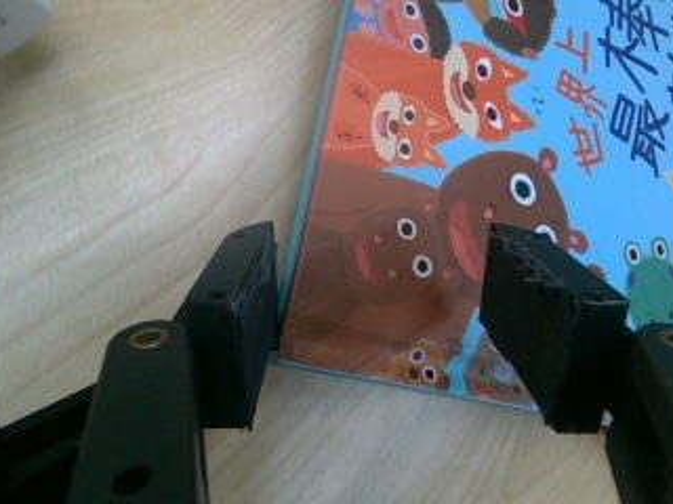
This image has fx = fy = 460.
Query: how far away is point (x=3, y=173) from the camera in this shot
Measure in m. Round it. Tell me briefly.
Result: The depth of point (x=3, y=173) is 0.10 m.
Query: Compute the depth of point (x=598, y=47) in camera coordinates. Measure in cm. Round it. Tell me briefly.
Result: Measured from the camera, point (x=598, y=47) is 17 cm away.
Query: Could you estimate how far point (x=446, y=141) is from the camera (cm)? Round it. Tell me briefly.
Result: Point (x=446, y=141) lies at roughly 13 cm from the camera.
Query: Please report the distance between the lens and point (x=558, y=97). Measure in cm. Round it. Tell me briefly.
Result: From where the picture was taken, point (x=558, y=97) is about 16 cm away.
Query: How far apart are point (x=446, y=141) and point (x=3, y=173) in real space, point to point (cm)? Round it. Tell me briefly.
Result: From point (x=446, y=141) to point (x=3, y=173) it is 11 cm.
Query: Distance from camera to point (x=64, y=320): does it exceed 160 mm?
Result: no
